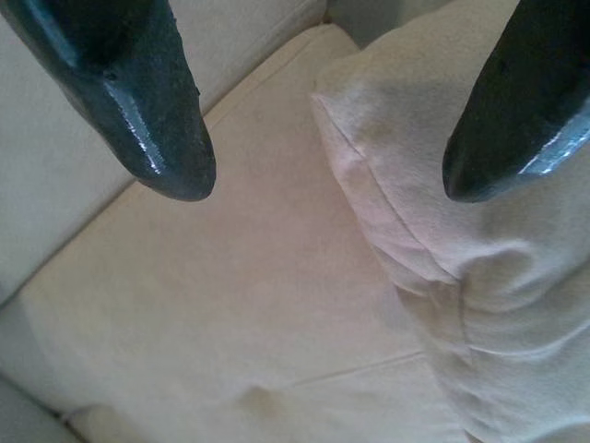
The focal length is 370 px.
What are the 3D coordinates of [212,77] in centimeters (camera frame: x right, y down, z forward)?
(-6.5, -11.8, 28.7)

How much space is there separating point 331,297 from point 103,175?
0.27 meters

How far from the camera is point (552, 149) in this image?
70mm

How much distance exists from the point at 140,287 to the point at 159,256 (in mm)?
74

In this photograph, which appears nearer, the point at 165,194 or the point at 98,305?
the point at 165,194

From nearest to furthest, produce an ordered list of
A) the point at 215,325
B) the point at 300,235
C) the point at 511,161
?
1. the point at 511,161
2. the point at 300,235
3. the point at 215,325

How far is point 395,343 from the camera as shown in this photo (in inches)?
12.99

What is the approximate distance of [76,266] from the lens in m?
0.50

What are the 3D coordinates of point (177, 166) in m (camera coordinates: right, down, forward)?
(-0.025, -0.013, 0.078)

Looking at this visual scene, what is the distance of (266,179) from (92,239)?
280 millimetres

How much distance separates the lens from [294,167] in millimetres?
284

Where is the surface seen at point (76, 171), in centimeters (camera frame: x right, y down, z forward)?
(-23.5, -6.0, 39.0)

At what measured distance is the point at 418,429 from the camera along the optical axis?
385 millimetres

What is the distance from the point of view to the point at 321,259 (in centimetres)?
31.9

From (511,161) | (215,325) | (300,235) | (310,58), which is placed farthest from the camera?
(215,325)

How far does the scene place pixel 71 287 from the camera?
533mm

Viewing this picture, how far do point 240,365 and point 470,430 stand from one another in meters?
0.26

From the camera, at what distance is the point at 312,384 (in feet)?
1.39

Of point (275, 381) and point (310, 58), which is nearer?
point (310, 58)

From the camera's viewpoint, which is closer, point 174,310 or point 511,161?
point 511,161

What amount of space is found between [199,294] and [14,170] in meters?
0.26

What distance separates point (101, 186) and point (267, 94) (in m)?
0.24

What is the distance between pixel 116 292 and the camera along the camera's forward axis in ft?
1.58
